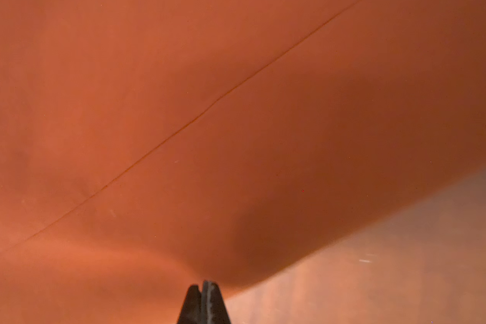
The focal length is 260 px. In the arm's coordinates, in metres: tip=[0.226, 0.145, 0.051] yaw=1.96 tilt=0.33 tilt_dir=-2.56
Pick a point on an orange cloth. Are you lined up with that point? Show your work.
Orange cloth: at (139, 108)
Where the gripper would land: (216, 246)
Offset right in the image ≈ -0.035 m
Offset up in the image ≈ 0.066 m
Image right, in the arm's axes = (cos(yaw), sin(yaw)) = (cos(1.96), sin(1.96)) = (-0.379, 0.925)
Image up, in the arm's axes = (-sin(yaw), cos(yaw)) = (-0.925, -0.379)
Move = offset right × image right + offset up × image up = -0.035 × (-0.379, 0.925) + 0.066 × (-0.925, -0.379) = (-0.048, -0.057) m
Target = tip + move = (0.226, 0.145) + (-0.048, -0.057) = (0.178, 0.088) m
Distance to move = √((-0.048)² + (-0.057)²) = 0.075 m
Lined up (within 0.02 m)? 0.075 ≥ 0.02, so no
